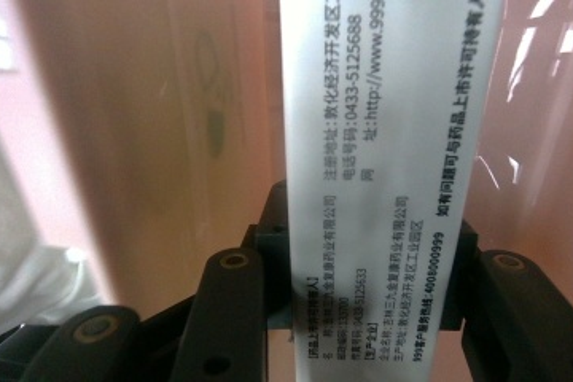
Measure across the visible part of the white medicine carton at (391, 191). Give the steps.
Actual span ≈ 3.3 cm
Edges: (288, 191), (467, 191)
Span in the image = 467 − 288 = 179 px
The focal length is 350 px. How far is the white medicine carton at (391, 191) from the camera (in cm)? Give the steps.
Depth = focal length × actual span ÷ span in the image = 350 × 3.3 ÷ 179 = 6.5 cm
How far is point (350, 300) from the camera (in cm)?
7.7
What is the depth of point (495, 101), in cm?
16.3
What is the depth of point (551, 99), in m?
0.160
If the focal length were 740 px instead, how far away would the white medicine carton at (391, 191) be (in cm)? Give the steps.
Depth = focal length × actual span ÷ span in the image = 740 × 3.3 ÷ 179 = 13.6 cm
